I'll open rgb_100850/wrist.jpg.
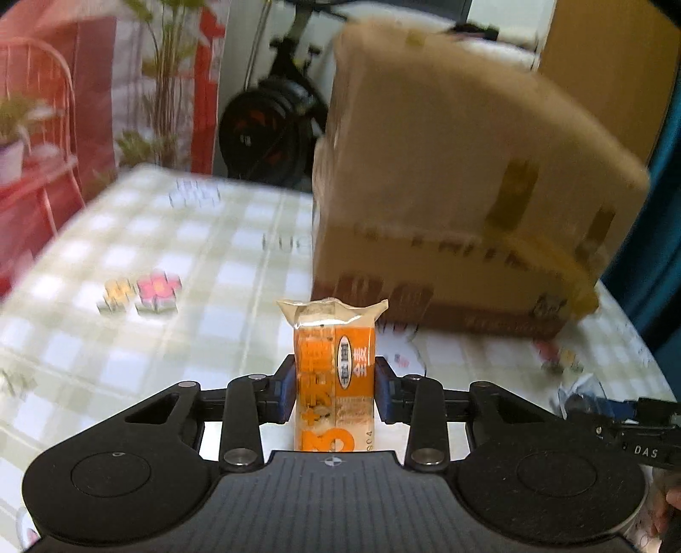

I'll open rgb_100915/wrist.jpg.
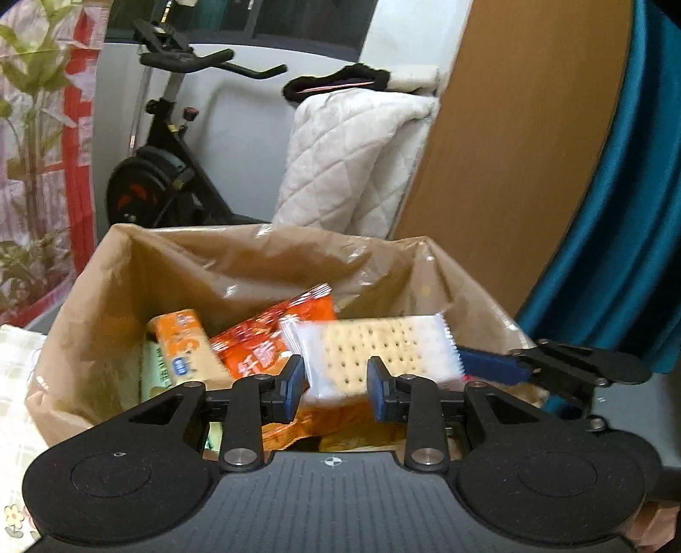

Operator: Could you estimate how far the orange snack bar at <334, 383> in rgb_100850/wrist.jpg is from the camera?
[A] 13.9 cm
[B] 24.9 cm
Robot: A
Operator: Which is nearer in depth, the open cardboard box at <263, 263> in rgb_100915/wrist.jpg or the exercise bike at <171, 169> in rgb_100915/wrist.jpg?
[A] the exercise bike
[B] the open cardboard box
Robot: B
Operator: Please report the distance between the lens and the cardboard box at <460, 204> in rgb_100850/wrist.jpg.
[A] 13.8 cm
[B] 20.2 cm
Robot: B
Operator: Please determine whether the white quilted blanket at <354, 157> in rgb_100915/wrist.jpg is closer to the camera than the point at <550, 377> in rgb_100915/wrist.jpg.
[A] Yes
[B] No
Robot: B
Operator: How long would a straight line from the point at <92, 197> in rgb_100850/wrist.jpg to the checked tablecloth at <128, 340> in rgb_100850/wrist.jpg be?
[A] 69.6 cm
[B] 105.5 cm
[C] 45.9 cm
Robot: A
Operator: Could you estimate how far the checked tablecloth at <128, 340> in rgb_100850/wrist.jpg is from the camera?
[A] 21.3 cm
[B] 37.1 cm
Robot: A
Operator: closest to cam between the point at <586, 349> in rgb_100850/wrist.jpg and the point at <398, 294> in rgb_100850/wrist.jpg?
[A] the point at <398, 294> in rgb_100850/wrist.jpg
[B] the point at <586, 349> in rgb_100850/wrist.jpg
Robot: A
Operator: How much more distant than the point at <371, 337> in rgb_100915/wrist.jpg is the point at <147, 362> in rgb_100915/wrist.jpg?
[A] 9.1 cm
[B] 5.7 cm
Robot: B
